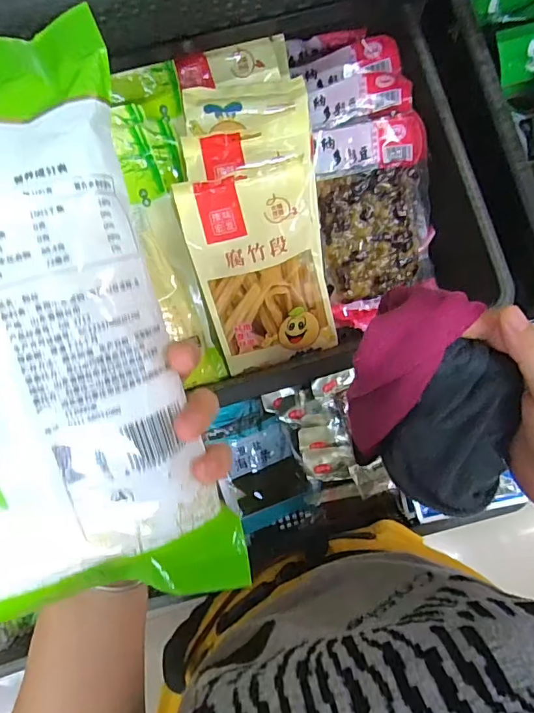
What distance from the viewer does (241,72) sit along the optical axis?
48.3 centimetres

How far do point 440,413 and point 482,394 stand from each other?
0.083 ft

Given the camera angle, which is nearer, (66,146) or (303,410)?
(66,146)

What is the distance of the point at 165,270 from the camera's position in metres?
0.51

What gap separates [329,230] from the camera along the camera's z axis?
0.53m

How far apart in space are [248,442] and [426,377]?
18.56 inches

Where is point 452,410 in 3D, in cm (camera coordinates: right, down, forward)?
(10.8, 3.1, 28.7)

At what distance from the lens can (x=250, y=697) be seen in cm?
23.3

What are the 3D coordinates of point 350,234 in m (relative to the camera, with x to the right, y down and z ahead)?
(0.089, -0.131, 0.530)

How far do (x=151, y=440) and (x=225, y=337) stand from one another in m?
0.29

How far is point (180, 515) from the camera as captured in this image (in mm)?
223

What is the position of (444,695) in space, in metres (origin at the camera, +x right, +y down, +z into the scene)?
(0.077, 0.147, 0.215)

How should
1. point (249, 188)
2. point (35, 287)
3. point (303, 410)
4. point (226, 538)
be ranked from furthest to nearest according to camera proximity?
point (303, 410), point (249, 188), point (226, 538), point (35, 287)

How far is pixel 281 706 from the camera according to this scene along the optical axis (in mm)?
223

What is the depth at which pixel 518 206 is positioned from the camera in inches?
19.96

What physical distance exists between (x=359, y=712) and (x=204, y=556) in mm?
96

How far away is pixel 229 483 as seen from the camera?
0.73 m

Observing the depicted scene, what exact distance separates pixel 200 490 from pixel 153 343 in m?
0.07

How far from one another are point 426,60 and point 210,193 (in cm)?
27.7

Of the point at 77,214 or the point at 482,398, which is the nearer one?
the point at 77,214

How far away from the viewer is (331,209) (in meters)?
0.53

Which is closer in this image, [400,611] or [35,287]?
[35,287]

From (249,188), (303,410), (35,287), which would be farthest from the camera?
(303,410)
